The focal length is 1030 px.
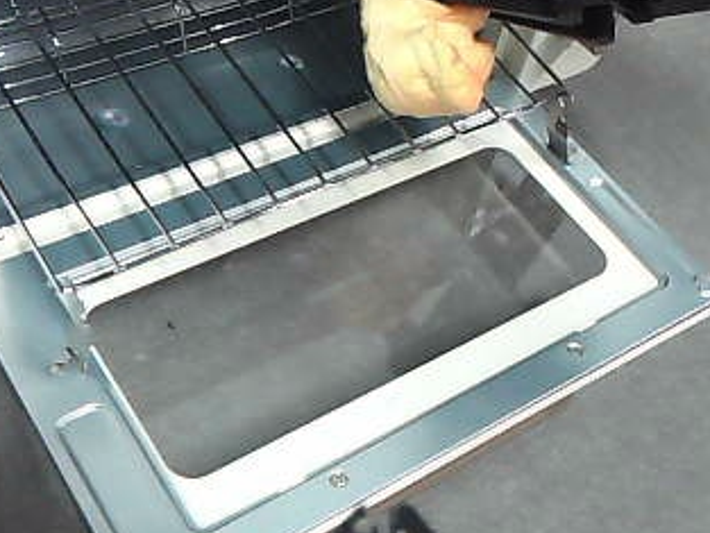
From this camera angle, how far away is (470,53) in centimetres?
42.1

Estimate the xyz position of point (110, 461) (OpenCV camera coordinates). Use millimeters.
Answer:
(-88, 70, 370)

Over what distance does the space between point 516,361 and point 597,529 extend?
8.0cm

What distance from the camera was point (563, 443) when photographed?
455 millimetres

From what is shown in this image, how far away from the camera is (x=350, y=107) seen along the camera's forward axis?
0.494 metres

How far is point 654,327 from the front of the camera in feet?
1.464

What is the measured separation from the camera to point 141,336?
0.455m

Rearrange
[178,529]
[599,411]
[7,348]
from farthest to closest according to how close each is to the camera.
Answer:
[599,411], [7,348], [178,529]

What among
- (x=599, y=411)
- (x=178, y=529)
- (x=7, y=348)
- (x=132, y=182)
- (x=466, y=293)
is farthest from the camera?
(x=466, y=293)

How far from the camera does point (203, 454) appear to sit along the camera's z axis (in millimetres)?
424

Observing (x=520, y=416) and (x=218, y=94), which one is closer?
(x=520, y=416)

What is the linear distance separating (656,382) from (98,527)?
0.266 metres

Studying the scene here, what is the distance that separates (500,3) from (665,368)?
0.199 metres

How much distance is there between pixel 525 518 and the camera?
429 millimetres

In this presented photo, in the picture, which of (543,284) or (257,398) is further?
(543,284)

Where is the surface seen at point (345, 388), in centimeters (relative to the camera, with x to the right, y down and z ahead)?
(-0.4, 5.4, 45.4)

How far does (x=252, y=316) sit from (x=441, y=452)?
123mm

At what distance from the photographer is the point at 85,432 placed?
1.232 feet

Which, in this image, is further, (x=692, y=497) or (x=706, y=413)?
(x=706, y=413)

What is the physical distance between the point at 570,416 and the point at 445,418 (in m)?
0.088

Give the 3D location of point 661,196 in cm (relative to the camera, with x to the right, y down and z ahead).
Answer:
(16.8, -3.9, 56.1)

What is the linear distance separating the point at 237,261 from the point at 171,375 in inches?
2.74

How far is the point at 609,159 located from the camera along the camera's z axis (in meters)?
0.571
